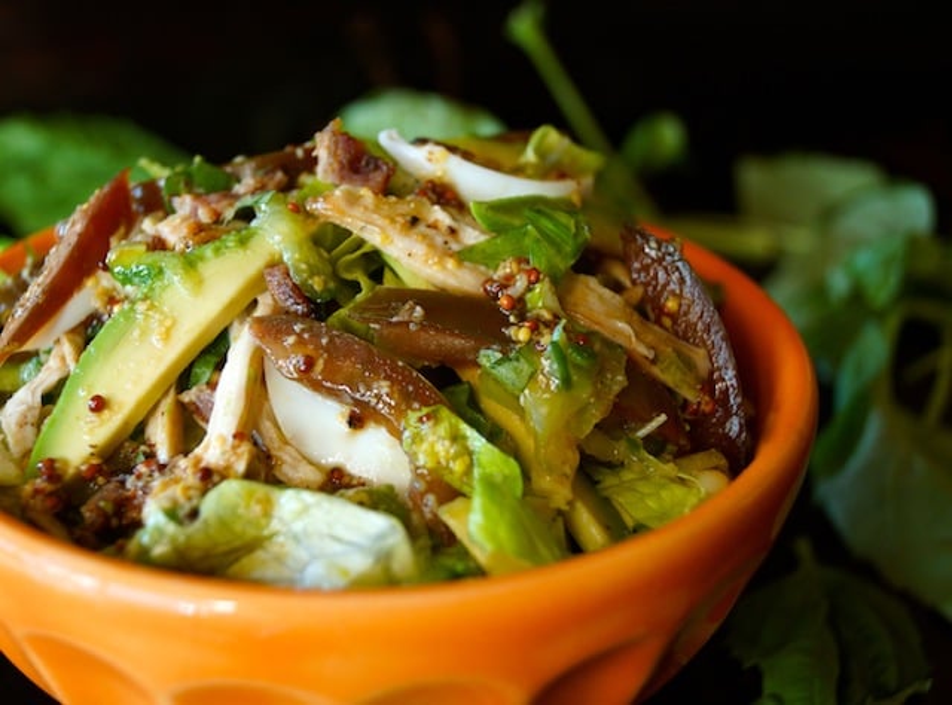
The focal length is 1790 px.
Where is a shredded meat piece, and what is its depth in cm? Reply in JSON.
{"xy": [348, 161], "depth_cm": 37.1}
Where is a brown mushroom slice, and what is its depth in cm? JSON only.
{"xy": [693, 327], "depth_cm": 36.9}
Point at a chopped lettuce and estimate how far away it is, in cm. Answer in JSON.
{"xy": [277, 539], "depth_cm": 31.7}
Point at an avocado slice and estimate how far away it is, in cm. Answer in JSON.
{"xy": [152, 345], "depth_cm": 34.3}
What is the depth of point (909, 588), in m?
0.450
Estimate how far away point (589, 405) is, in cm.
33.9
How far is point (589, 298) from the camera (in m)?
0.359
